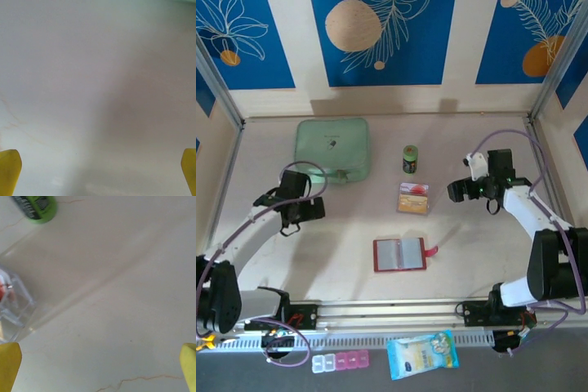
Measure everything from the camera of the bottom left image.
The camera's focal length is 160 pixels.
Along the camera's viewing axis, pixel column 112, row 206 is 0.22 m out.
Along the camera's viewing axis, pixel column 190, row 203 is 0.21 m out.
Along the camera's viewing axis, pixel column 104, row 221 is 0.22 m out.
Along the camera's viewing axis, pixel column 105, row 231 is 0.21 m out.
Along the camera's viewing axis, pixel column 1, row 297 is 0.16 m out.
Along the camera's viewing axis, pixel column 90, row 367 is 0.18 m out.
